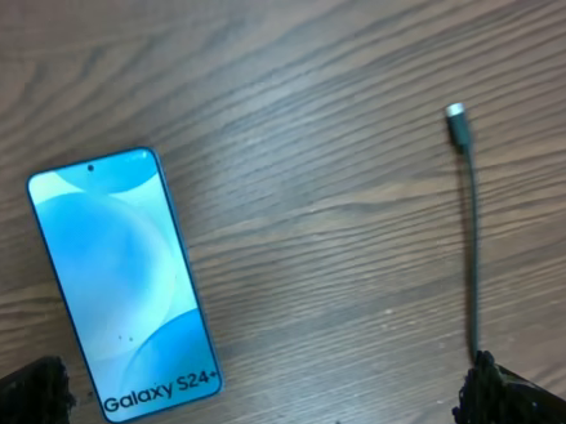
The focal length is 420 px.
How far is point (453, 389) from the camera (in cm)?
29.8
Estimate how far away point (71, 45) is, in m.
0.236
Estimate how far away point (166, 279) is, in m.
0.248
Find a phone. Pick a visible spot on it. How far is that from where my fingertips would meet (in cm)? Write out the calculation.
Where the fingertips would meet: pixel (269, 381), depth: about 9.5 cm
Phone: pixel (101, 199), depth: about 23.8 cm
Ahead = object depth - fingertip depth = 23.8 - 9.5 = 14.3 cm
Right of the fingertips: about -9.7 cm
Down from the fingertips: about -5.3 cm
Total distance = sqrt(ahead^2 + right^2 + down^2) = sqrt(14.3^2 + (-9.7)^2 + (-5.3)^2) = 18.1 cm
